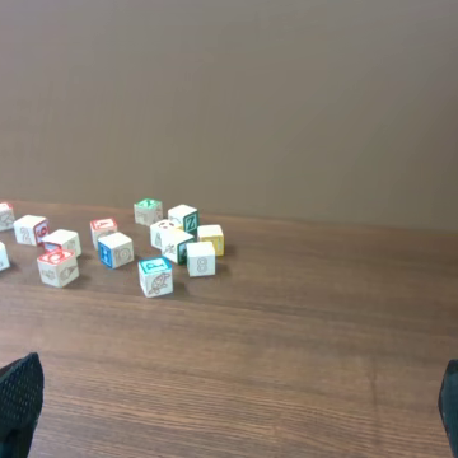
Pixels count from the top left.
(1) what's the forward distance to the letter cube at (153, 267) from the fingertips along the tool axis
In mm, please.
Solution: 305
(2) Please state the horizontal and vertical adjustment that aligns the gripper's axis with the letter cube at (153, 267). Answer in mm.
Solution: 95 to the left, then 147 down
